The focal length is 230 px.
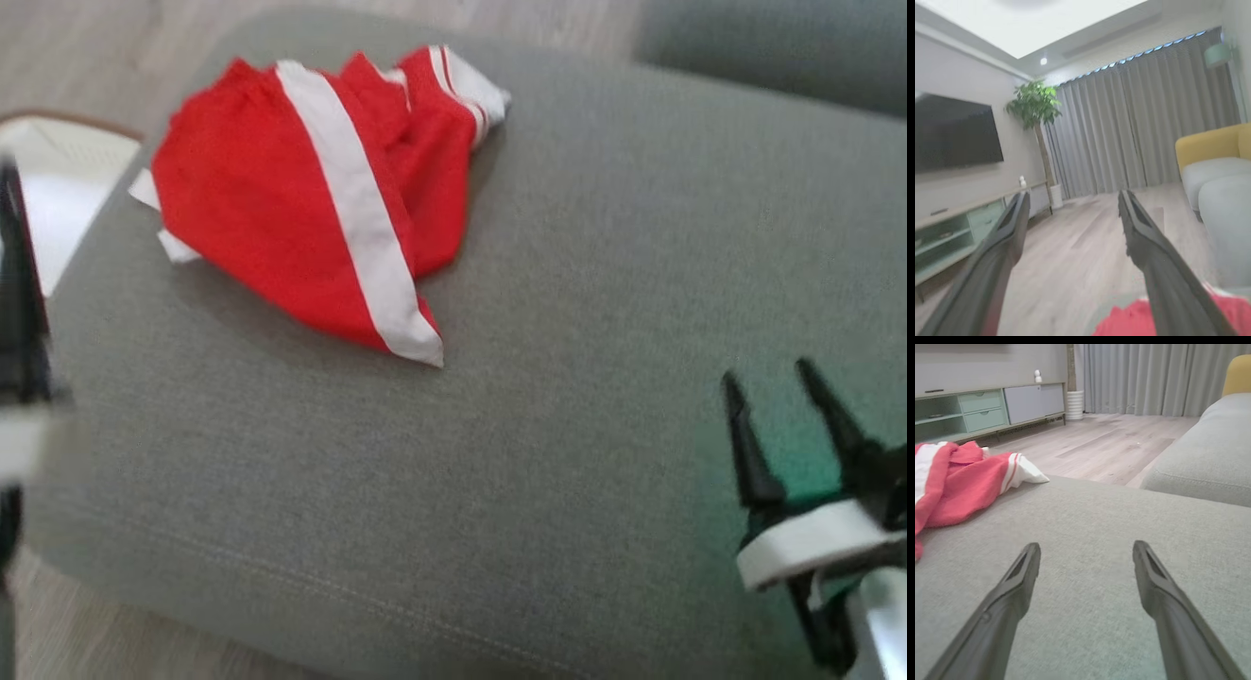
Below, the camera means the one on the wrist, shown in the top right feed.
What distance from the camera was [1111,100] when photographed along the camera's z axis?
12.913ft

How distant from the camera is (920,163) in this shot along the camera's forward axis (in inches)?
72.39

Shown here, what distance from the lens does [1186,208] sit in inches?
87.84

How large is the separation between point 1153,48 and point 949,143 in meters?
3.200

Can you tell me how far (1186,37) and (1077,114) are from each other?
2.029m

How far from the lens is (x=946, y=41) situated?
8.038ft

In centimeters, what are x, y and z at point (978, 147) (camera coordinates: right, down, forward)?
(-117.1, -23.9, 251.6)

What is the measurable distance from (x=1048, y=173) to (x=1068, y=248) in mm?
1915

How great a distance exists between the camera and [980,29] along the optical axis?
8.509ft

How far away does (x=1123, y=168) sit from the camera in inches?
156.94

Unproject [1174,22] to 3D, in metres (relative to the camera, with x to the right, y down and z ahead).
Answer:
(1.345, -2.140, 3.449)

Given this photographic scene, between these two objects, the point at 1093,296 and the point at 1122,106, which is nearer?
the point at 1093,296

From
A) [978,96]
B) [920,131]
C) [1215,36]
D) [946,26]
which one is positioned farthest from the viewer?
[1215,36]

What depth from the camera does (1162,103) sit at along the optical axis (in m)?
3.702

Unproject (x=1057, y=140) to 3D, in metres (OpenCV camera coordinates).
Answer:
(-0.491, -0.525, 4.339)

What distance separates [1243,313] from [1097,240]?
1641 mm

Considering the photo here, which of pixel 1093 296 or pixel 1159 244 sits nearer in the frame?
pixel 1159 244

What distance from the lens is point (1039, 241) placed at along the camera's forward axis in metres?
2.195

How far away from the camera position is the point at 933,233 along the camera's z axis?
67.56 inches

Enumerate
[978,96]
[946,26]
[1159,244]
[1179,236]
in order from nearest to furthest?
1. [1159,244]
2. [1179,236]
3. [946,26]
4. [978,96]

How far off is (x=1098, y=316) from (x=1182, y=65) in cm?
389.7

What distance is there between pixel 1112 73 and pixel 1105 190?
199.7 centimetres

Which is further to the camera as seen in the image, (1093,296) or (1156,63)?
(1156,63)
